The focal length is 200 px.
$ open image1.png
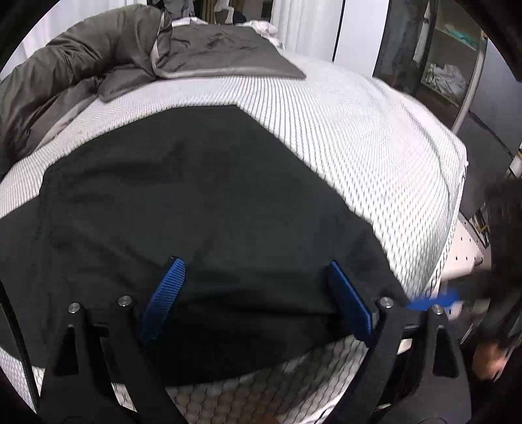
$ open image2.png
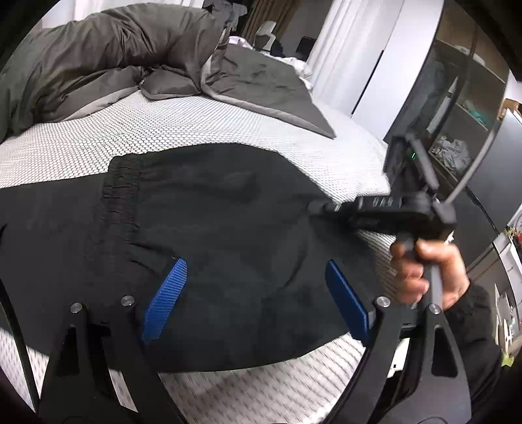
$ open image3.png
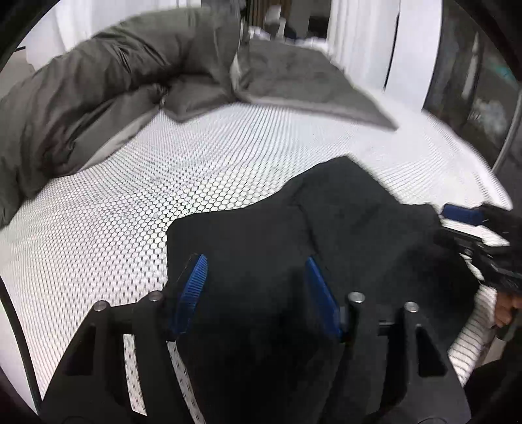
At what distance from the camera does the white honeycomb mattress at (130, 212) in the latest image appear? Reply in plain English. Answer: The depth at the white honeycomb mattress at (130, 212) in the latest image is 27.3 centimetres.
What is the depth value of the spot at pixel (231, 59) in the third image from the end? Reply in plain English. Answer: In camera coordinates, the spot at pixel (231, 59) in the third image from the end has a depth of 53.2 centimetres.
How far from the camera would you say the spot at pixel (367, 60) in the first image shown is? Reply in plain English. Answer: From the lens, the spot at pixel (367, 60) in the first image shown is about 120.2 centimetres away.
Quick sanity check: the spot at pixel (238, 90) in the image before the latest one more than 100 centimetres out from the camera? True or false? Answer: false
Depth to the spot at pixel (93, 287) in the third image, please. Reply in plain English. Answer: The spot at pixel (93, 287) in the third image is at a depth of 17.8 centimetres.
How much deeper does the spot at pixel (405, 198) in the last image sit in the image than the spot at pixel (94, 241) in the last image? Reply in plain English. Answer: Seen from the camera, the spot at pixel (405, 198) in the last image lies further off than the spot at pixel (94, 241) in the last image by about 7.2 centimetres.
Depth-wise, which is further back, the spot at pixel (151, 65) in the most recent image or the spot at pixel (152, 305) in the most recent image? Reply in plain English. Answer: When the spot at pixel (151, 65) in the most recent image and the spot at pixel (152, 305) in the most recent image are compared by camera distance, the farther is the spot at pixel (151, 65) in the most recent image.
